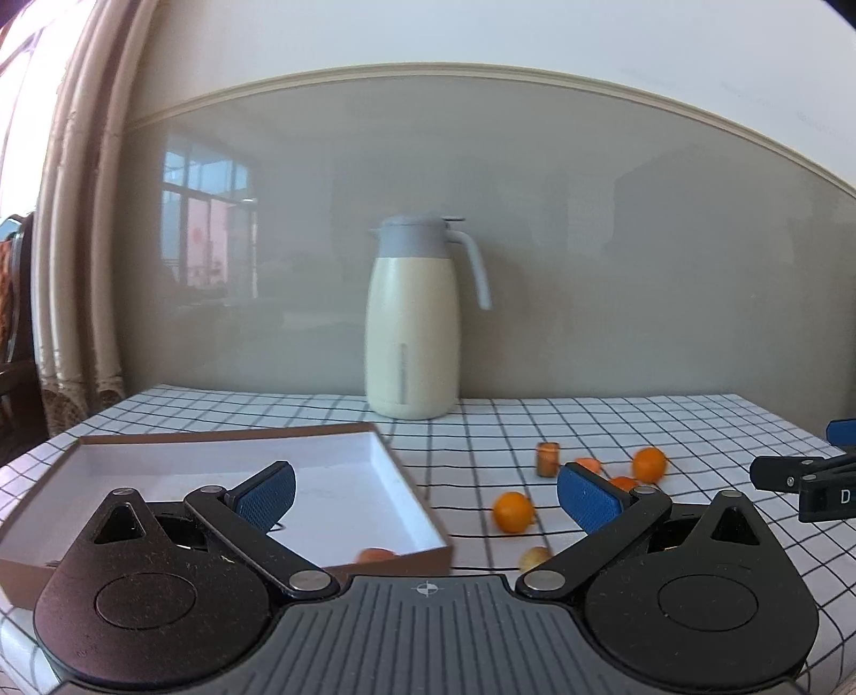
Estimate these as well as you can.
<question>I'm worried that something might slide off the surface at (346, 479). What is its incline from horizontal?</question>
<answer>1°</answer>
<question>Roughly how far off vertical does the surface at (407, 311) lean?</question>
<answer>9°</answer>
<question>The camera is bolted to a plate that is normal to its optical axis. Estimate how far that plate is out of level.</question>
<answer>78°</answer>
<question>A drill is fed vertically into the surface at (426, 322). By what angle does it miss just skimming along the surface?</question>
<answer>7°</answer>
